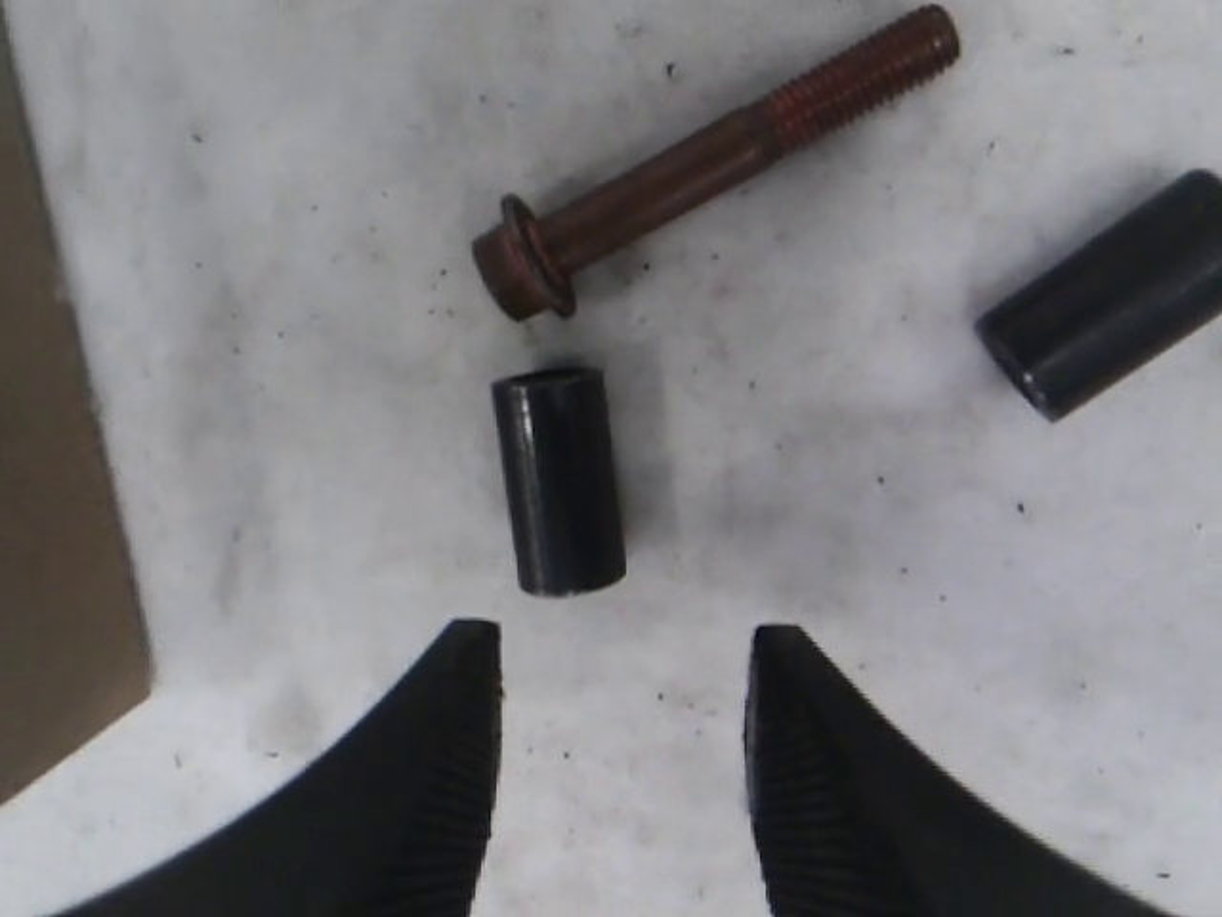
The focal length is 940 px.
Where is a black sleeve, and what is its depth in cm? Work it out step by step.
Position in the image: (560, 478)
Opposite edges: (546, 371), (576, 592)
Size in pixels = √((576 - 546)² + (592 - 371)²) = 223 px
True size ≈ 3.4 cm
Depth = focal length × true size / size in pixels = 940 × 3.4 / 223 = 14.3 cm
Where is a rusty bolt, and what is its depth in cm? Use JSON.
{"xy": [707, 161], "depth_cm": 13.6}
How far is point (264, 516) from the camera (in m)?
0.171
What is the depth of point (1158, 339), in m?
0.124
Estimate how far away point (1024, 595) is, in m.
0.146
